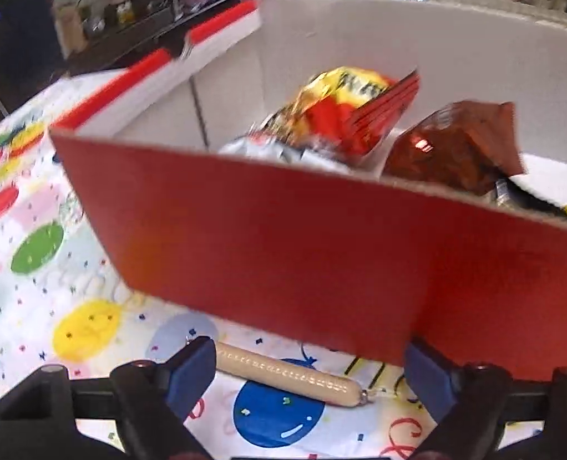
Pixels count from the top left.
### Give a pixel on the tan sausage stick, and its distance along the optical axis in meters. Format: JSON
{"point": [290, 374], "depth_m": 0.168}

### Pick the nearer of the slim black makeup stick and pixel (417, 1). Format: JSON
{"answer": null}

